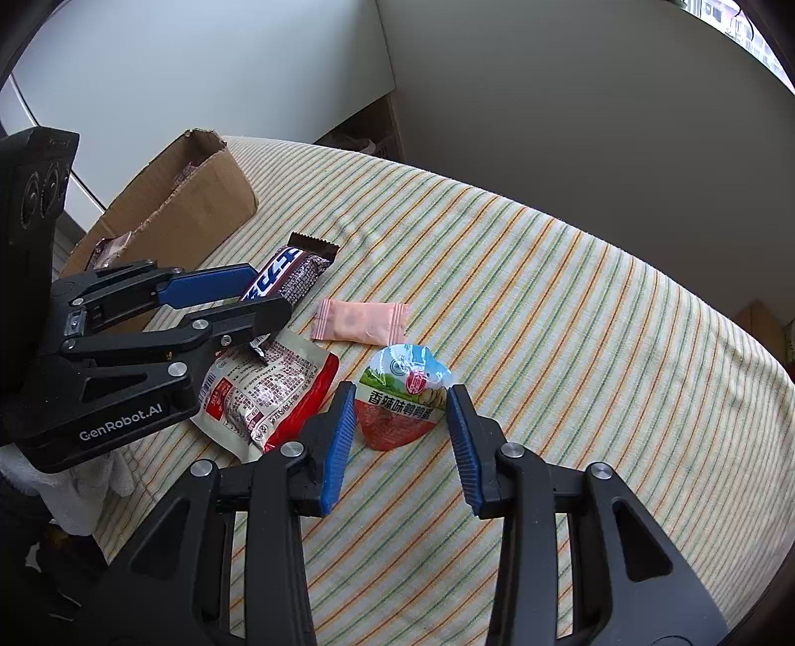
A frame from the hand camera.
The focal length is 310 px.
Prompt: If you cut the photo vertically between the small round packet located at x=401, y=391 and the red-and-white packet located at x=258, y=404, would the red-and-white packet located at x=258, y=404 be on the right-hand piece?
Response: no

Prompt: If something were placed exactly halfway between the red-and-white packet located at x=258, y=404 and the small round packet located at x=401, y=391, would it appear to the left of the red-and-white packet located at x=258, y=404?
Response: no

